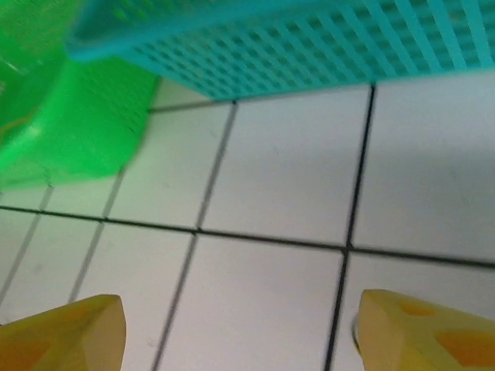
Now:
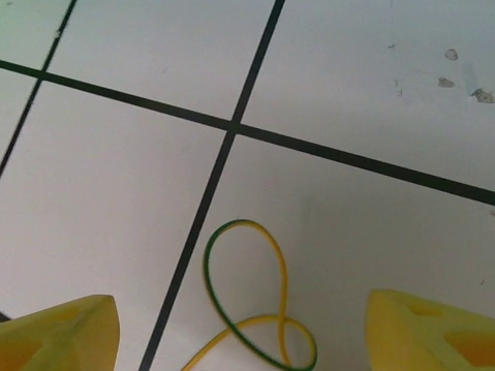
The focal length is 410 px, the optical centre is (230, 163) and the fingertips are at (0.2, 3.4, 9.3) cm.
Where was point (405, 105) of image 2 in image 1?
[474, 214]
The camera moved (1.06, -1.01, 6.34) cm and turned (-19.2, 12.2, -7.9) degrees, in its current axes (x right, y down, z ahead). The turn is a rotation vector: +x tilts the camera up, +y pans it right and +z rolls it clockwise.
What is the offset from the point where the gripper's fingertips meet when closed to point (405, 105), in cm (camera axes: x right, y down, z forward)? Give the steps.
Same point in image 1: (474, 214)
Lens distortion: small
Without the rotation = (474, 214) rotated by (19.2, -12.2, 7.9) degrees = (369, 101)
Parallax in x = 369 - 405 = -36 px
Pixels from centre = 369 - 230 = 139 px
Depth = (focal length × move right - pixels from centre × move ahead) / parallax = (410 × 1.06 - 139 × 6.34) / (-36) = (434.6 - 881.26) / (-36) = -446.66 / (-36) = 12.4 cm
Right of the camera = (x - centre x) × depth / focal length = (405 - 230) × 12.4 / 410 = 5.3 cm
Down from the camera = (y - centre y) × depth / focal length = (105 - 163) × 12.4 / 410 = -1.8 cm
From the fingertips = (right, down, depth) - fingertips = (5.3, -1.8, 12.4) - (0.2, 3.4, 9.3) = (5.1, -5.2, 3.1) cm
Would the fingertips close on that exact spot? no
